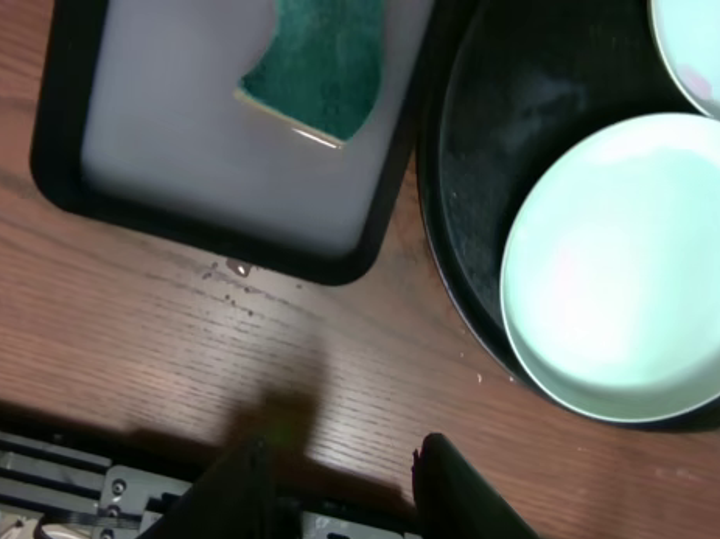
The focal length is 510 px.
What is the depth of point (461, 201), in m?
0.302
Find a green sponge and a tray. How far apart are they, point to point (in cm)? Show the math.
Green sponge: pixel (314, 78), depth ≈ 25.7 cm
Tray: pixel (555, 72), depth ≈ 28.7 cm
Gap across the image ≈ 13.7 cm
Depth gap = 28.7 − 25.7 = 3.0 cm
Total distance = √(gap across the image² + depth gap²) = √(13.7² + 3.0²) = 14.0 cm
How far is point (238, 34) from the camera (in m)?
0.277
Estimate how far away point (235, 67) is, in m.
0.281
